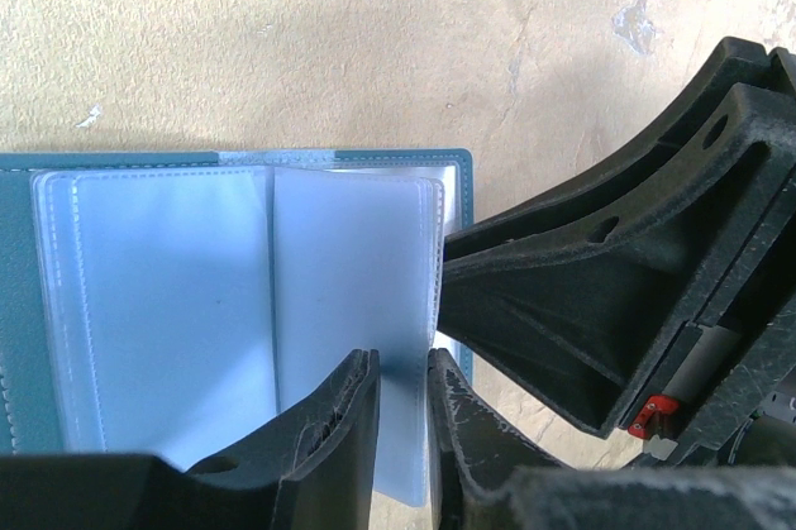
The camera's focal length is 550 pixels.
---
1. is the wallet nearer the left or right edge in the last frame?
left
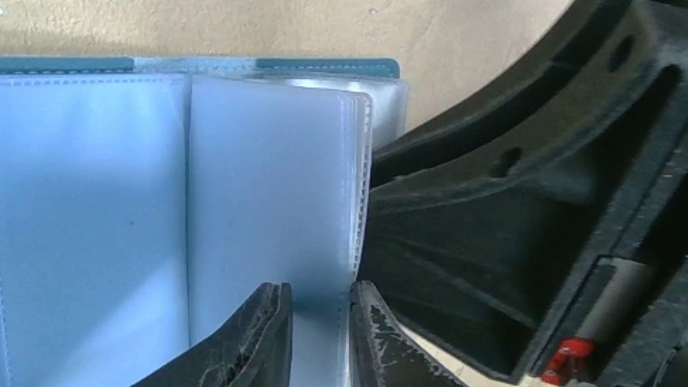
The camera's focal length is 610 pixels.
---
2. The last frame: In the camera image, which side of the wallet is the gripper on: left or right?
right
